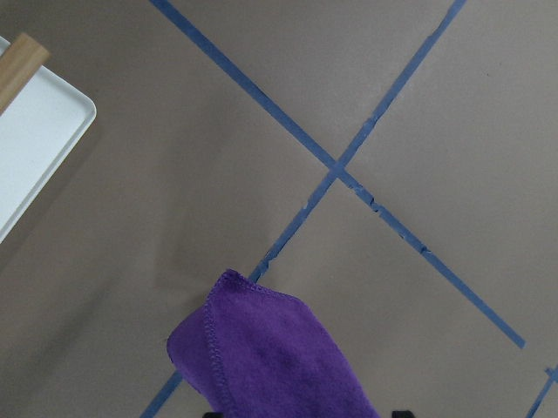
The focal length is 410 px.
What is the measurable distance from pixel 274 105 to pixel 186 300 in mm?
179

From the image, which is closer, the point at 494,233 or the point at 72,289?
the point at 72,289

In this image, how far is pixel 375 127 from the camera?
14.97 inches

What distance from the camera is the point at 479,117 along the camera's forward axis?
0.42 m

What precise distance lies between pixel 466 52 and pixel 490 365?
0.34 meters

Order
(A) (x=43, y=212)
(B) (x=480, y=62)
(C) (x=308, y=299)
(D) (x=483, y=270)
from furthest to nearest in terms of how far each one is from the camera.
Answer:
(D) (x=483, y=270), (B) (x=480, y=62), (C) (x=308, y=299), (A) (x=43, y=212)

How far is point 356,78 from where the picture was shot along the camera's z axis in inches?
14.53

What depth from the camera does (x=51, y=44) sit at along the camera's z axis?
0.941ft

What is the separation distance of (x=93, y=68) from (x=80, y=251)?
0.447ft

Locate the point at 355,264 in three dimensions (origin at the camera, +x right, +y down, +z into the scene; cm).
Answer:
(7.2, 5.0, 38.5)

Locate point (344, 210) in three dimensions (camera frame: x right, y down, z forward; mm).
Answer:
(61, -1, 377)

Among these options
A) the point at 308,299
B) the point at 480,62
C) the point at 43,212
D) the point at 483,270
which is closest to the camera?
the point at 43,212

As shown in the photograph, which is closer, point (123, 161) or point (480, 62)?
point (123, 161)

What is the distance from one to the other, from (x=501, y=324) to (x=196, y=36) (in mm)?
435

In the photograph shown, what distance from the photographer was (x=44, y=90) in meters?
0.29

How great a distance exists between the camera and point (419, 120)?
15.57 inches

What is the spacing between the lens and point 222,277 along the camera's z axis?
33.6cm

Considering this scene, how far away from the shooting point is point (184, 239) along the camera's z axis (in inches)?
13.01

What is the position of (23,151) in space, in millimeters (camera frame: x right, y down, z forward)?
(-182, -42, 287)

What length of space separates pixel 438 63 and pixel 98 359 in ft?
1.32

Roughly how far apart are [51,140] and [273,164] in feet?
0.56

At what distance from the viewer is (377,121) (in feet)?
1.25

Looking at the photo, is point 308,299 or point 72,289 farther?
point 308,299
